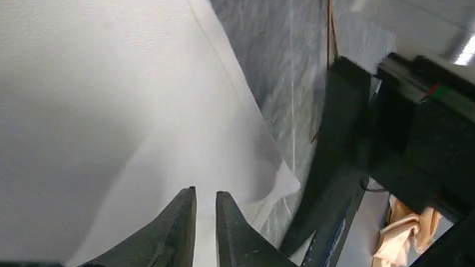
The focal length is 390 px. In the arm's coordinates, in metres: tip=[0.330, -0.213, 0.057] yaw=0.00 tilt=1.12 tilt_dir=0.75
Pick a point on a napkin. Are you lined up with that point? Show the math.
Napkin: at (52, 90)
Spot straight below the gripper: (120, 178)
Error right in the image ≈ -0.030 m
Error up in the image ≈ 0.041 m
Image right, in the arm's axes = (cos(yaw), sin(yaw)) = (cos(0.00), sin(0.00)) = (1.000, 0.000)
Image up, in the arm's axes = (-sin(yaw), cos(yaw)) = (0.000, 1.000)
Move = error right × image right + error up × image up = -0.030 × (1.000, 0.000) + 0.041 × (0.000, 1.000) = (-0.030, 0.041) m
Target = tip + move = (0.330, -0.213) + (-0.030, 0.041) = (0.300, -0.172) m
Distance to move = √((-0.030)² + 0.041²) = 0.051 m
Lined up (within 0.02 m)? 0.051 ≥ 0.02, so no
